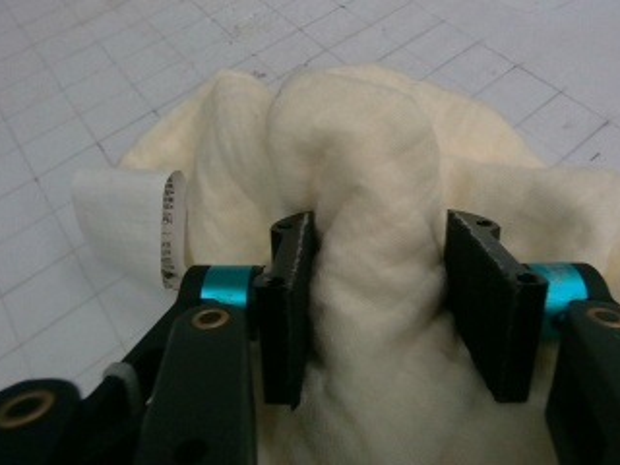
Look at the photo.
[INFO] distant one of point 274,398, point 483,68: point 483,68
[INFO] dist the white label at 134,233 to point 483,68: 5 inches
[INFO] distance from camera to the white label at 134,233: 4 inches
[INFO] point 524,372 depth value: 3 inches
